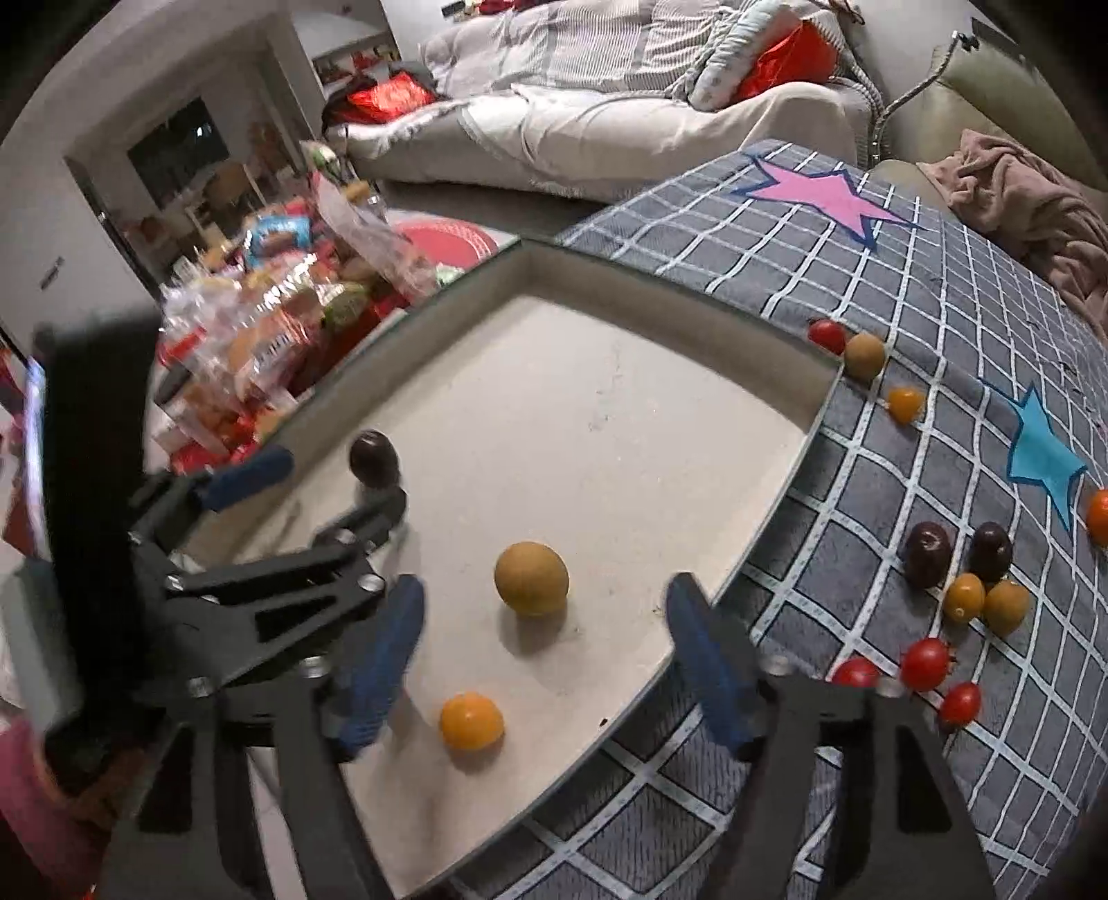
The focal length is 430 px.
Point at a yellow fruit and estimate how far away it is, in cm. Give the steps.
Location: (532, 579)
Endpoints: (494, 578), (568, 578)
Span in the image = 568 - 494 = 74 px
Actual span: about 2.6 cm
Depth = focal length * actual span / span in the image = 430 * 2.6 / 74 = 15.1 cm
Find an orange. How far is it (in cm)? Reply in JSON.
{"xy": [471, 723], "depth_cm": 12.5}
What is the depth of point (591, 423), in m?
0.199
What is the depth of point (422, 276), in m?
0.593
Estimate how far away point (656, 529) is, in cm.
16.6
